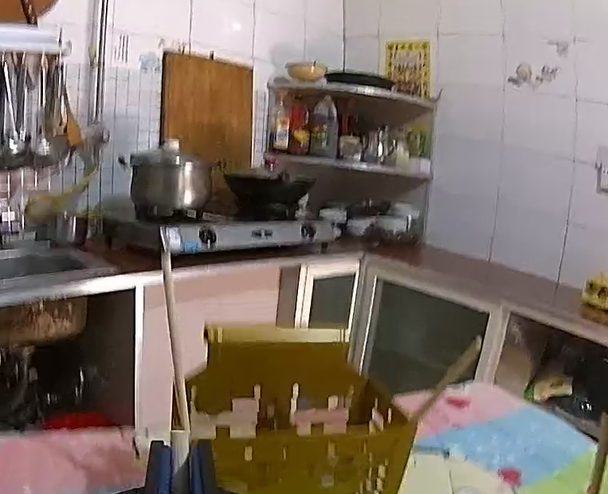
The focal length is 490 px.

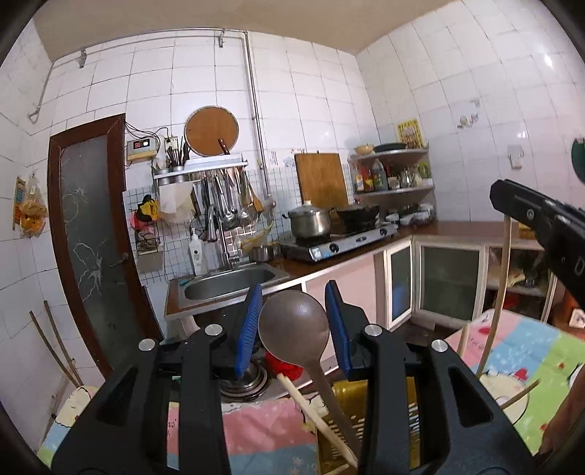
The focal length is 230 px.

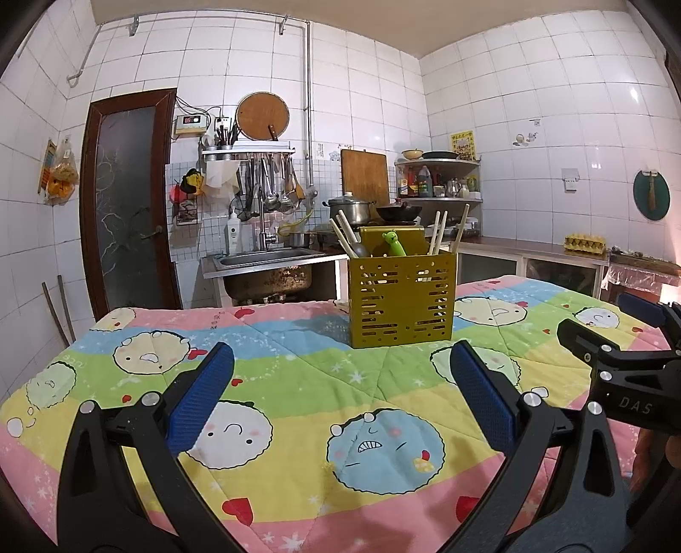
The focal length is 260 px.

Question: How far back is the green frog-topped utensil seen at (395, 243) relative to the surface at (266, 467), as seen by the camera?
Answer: 0.24 meters

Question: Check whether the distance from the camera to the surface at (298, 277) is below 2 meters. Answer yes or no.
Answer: yes

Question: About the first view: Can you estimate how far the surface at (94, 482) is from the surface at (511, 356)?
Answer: 1.45 meters

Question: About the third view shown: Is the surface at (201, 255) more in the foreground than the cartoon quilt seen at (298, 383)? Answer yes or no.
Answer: no

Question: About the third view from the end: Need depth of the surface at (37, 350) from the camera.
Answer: 1.36 meters

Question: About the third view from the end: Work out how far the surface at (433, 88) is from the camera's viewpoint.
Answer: 2.19 meters

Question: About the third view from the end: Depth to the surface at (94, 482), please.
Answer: 0.35 meters

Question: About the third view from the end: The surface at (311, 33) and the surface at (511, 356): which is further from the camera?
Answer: the surface at (311, 33)

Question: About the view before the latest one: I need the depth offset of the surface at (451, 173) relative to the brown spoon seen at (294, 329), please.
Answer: 1.42 meters

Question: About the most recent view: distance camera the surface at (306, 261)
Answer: 1.17 meters

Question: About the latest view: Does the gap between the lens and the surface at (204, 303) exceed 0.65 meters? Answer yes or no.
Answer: yes

